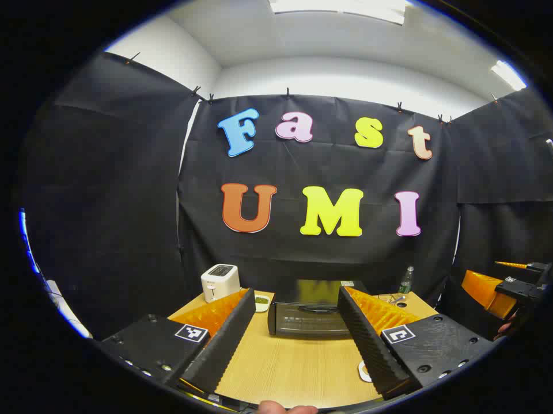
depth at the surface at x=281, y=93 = 997 mm.
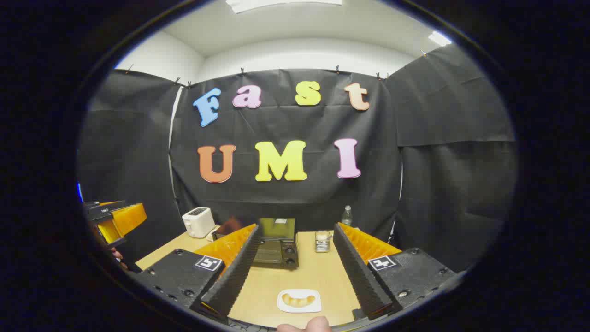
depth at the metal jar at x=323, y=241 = 646 mm.
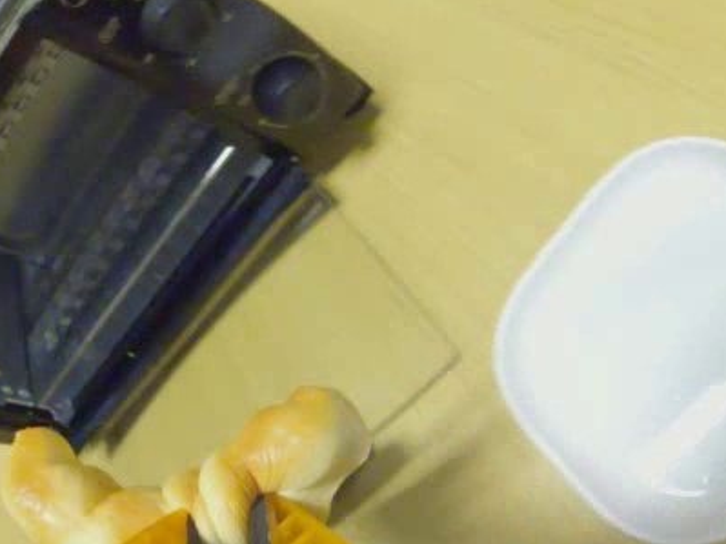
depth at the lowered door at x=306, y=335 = 328 mm.
